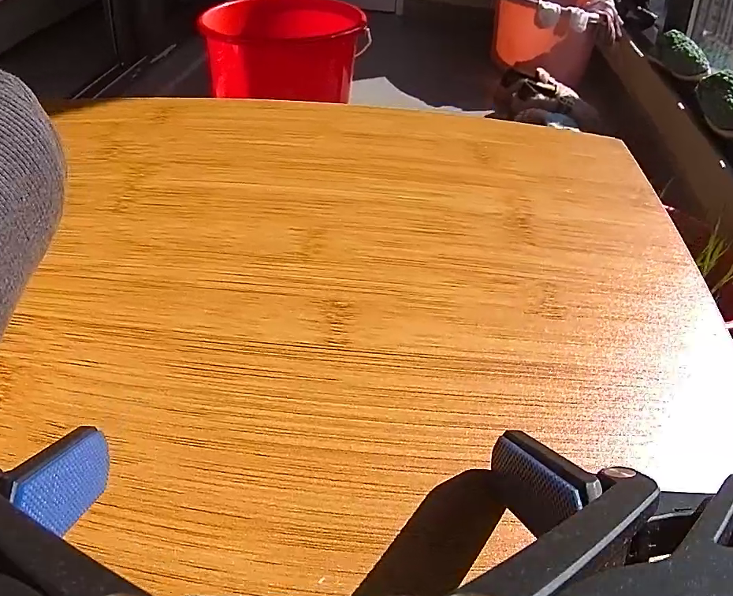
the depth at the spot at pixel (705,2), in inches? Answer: Roughly 50.0 in from the viewpoint.
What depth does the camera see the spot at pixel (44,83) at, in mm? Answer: Around 1463 mm.
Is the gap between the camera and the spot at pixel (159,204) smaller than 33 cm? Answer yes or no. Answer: yes
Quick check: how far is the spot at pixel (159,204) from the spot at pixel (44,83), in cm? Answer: About 160.5 cm apart.
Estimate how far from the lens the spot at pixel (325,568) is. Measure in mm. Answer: The spot at pixel (325,568) sits about 132 mm away.
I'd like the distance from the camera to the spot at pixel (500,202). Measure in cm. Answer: 25.6 cm.
